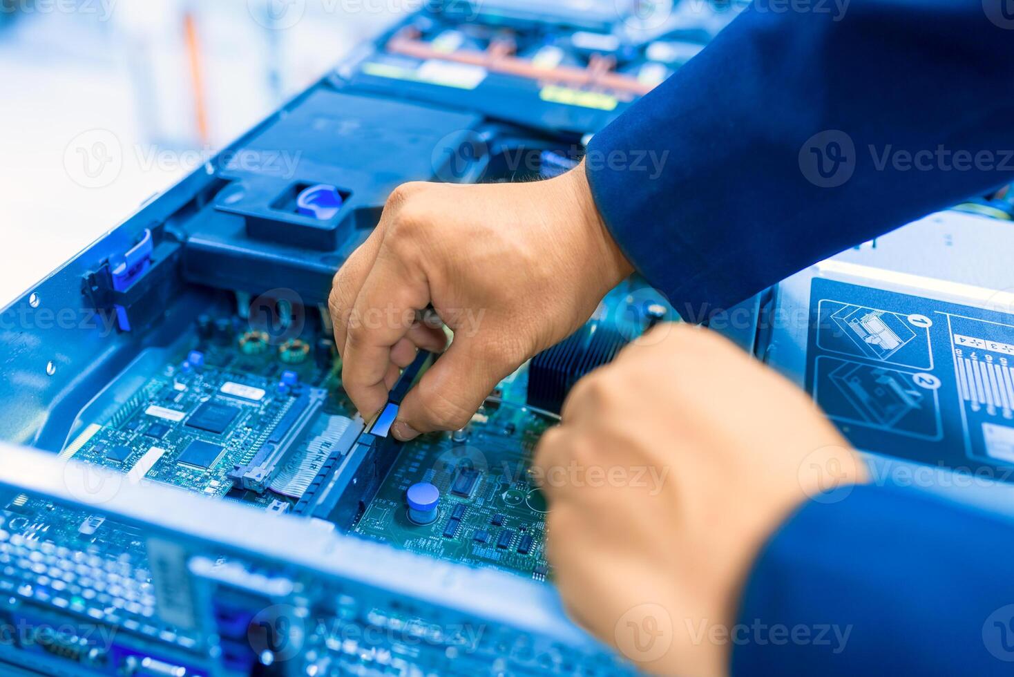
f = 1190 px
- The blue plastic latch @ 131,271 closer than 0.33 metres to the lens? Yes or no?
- no
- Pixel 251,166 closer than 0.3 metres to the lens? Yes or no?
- no
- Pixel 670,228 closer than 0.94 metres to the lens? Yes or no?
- yes
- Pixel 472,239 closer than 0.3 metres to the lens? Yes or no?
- no
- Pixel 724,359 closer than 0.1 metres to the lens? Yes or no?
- no
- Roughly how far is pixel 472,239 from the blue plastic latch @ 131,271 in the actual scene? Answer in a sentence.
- A straight line from pixel 472,239 to the blue plastic latch @ 131,271 would be 14.3 centimetres long.
